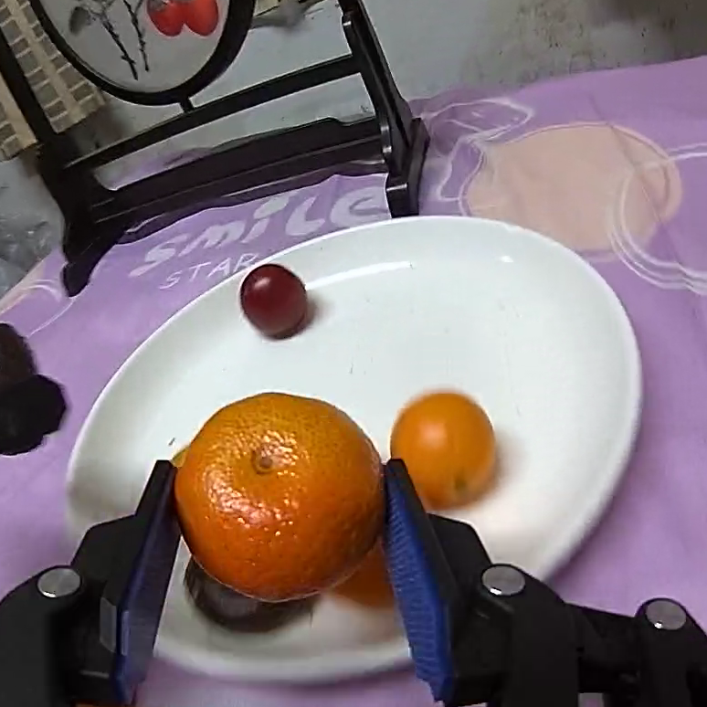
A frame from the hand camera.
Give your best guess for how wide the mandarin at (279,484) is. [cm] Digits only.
4.2
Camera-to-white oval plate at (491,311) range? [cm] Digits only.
26.6
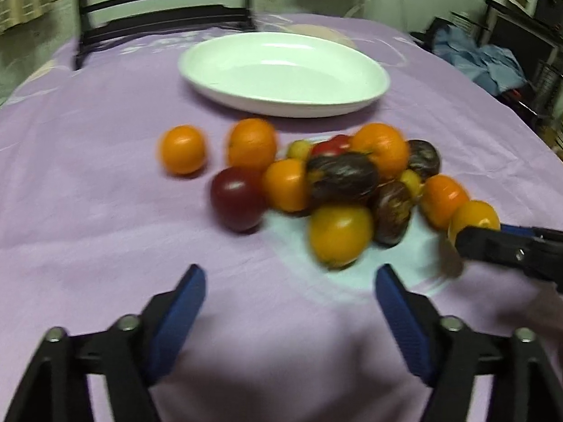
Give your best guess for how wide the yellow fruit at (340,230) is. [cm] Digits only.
3.8
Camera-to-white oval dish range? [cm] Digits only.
34.3
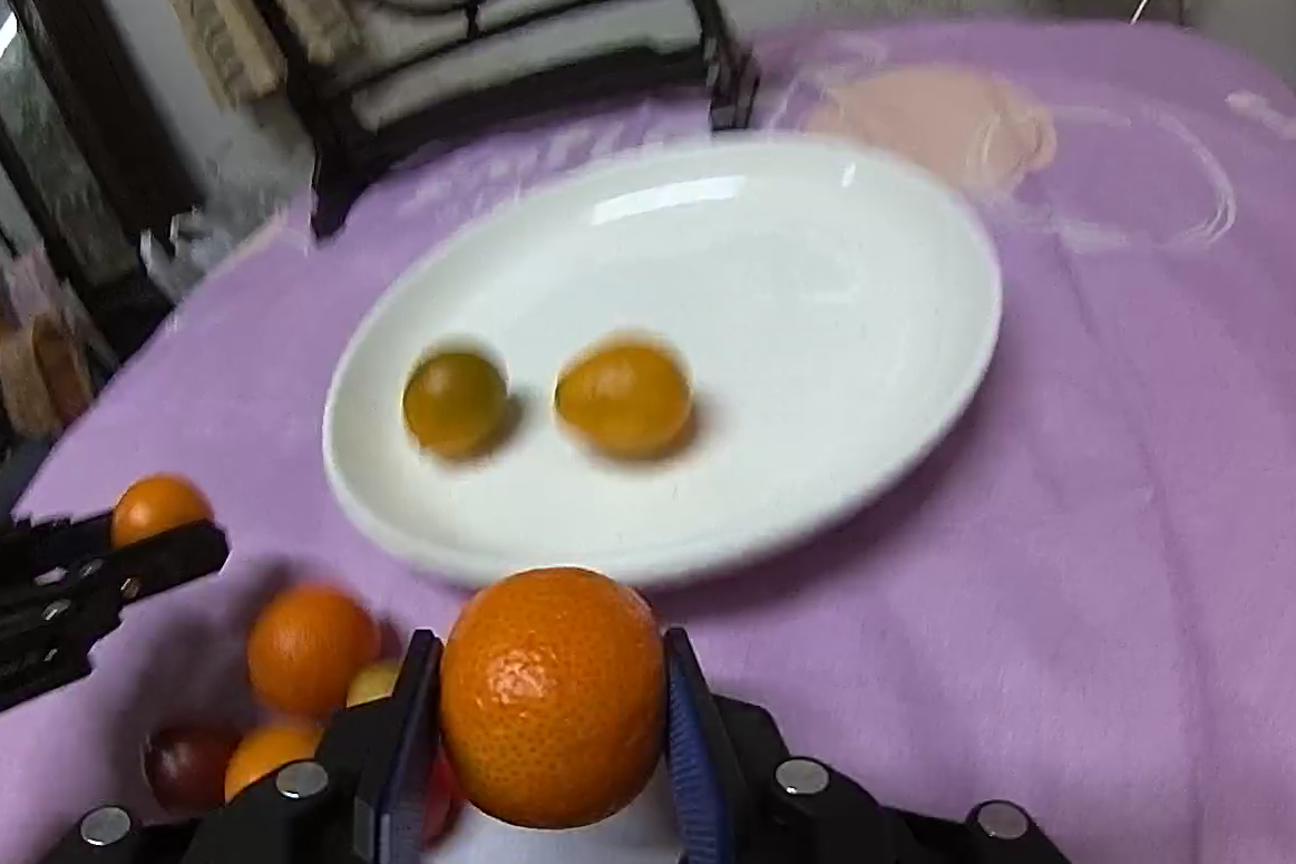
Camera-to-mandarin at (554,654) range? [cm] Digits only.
10.0
